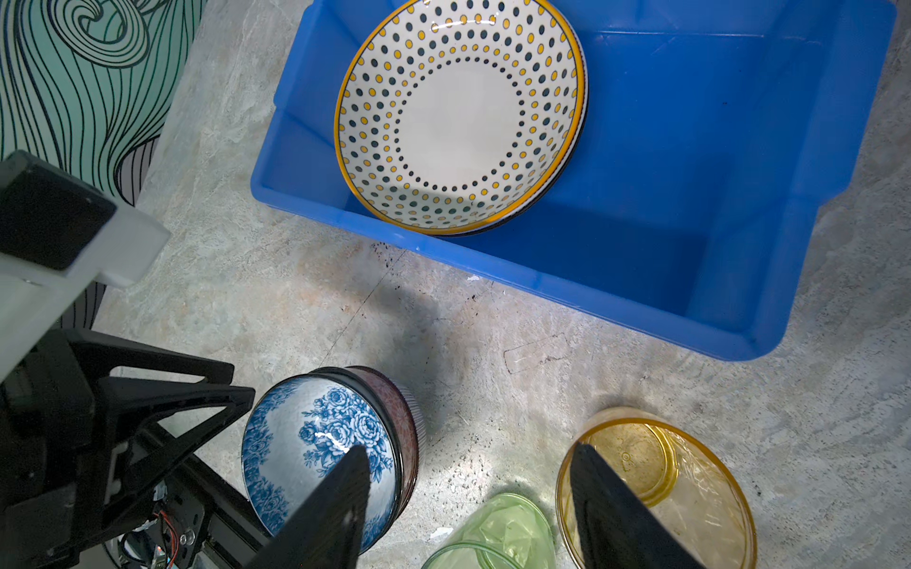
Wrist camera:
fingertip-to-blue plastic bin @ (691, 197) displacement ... 168 millimeters to the right, then 31 millimeters up, then 176 millimeters forward.
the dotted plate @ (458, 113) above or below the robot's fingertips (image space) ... Above.
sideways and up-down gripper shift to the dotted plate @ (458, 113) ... 5 millimeters to the left, then 83 millimeters up.
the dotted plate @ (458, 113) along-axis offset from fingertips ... 251 millimeters.
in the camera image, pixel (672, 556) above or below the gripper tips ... Below.
